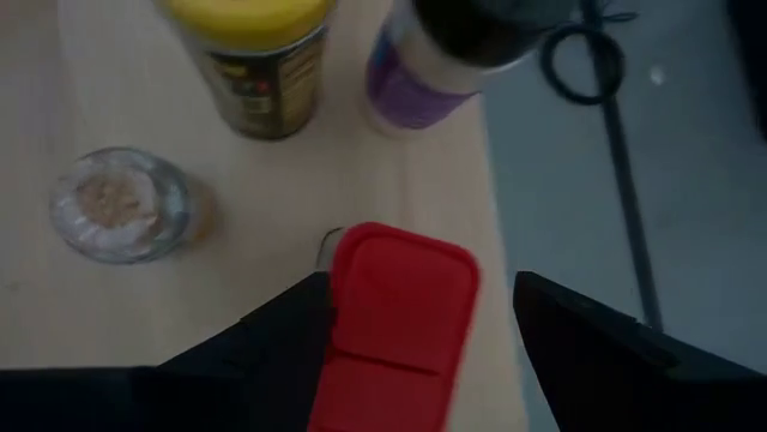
| pre-approach gripper alignment for the yellow-lidded jar seen at column 257, row 60 | Left 4.4 centimetres and up 5.9 centimetres. |
| fingertip-to-red-lidded tin seen at column 396, row 315 lateral offset | Left 0.8 centimetres. |
| the purple label seen at column 422, row 103 vertical misalignment, end effector frame | Up 4.4 centimetres. |
